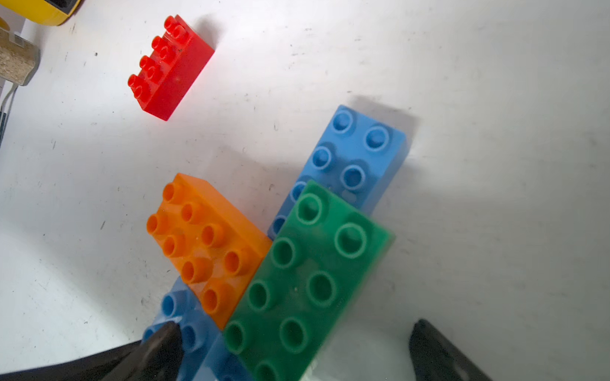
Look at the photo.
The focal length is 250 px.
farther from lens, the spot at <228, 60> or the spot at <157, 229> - the spot at <228, 60>
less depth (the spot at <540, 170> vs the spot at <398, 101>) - the spot at <540, 170>
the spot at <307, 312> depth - 79 mm
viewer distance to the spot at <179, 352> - 92 mm
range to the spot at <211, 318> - 96 mm
